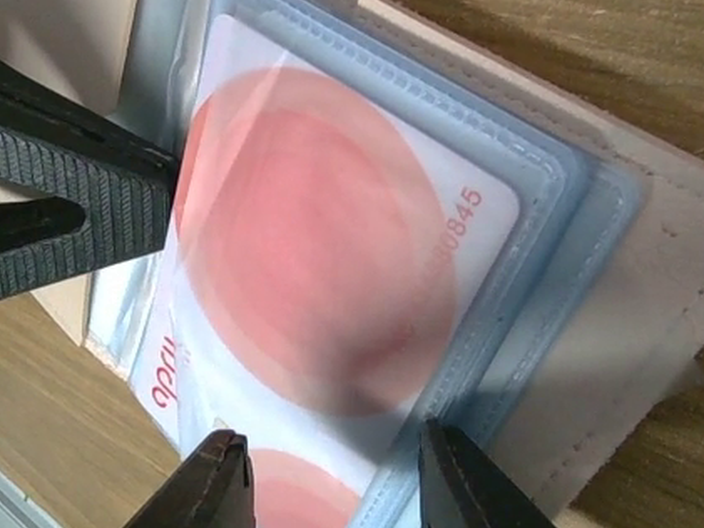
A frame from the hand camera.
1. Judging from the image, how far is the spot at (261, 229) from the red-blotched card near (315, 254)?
~1.1 cm
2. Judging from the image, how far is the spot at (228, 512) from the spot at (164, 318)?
~5.3 cm
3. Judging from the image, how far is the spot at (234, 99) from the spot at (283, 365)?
~4.4 cm
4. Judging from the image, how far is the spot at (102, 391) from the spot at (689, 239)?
~14.5 cm
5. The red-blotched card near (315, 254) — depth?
~9.9 cm
